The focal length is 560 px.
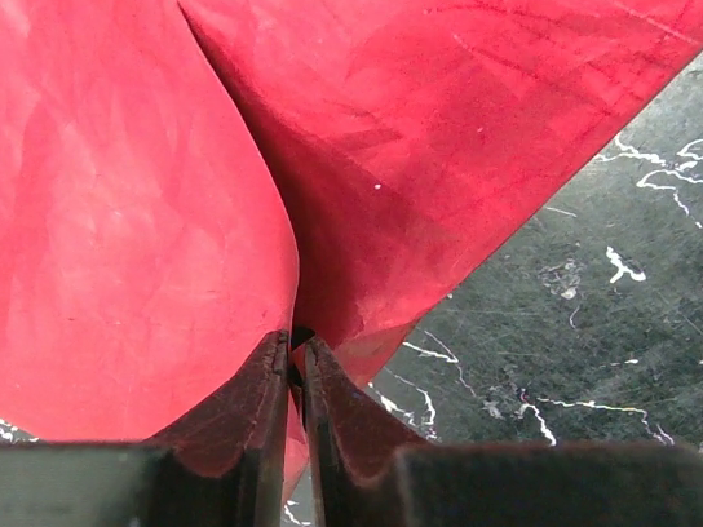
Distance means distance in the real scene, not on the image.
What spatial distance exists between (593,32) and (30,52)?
0.15 metres

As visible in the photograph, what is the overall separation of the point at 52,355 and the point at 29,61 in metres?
0.10

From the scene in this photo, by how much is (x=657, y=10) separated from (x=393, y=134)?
68mm

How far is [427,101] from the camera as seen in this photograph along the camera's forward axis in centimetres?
14.8

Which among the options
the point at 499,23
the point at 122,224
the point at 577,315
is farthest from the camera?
the point at 577,315

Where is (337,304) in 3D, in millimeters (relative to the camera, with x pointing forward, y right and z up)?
(163, -4, -12)

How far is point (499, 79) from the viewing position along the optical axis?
0.15m

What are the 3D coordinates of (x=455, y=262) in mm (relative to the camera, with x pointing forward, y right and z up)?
(166, 30, 0)

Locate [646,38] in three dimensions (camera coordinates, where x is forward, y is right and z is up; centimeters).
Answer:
(14.2, 7.1, 5.5)

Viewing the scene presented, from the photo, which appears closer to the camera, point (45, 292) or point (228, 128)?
point (228, 128)

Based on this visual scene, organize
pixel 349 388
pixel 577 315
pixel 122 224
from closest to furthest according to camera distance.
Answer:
pixel 349 388
pixel 122 224
pixel 577 315

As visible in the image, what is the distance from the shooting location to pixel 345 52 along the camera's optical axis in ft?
0.47

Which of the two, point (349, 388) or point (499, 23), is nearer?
point (349, 388)

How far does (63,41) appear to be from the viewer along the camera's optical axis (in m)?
0.15

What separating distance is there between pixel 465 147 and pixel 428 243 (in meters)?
0.03

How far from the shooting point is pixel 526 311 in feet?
0.64

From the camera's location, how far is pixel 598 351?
198 millimetres

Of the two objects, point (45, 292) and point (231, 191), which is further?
point (45, 292)

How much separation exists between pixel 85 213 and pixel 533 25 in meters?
0.14

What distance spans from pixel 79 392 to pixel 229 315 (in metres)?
0.07

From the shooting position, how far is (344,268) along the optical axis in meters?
0.16

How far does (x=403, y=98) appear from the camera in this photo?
14.7 cm

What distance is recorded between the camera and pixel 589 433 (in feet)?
0.69
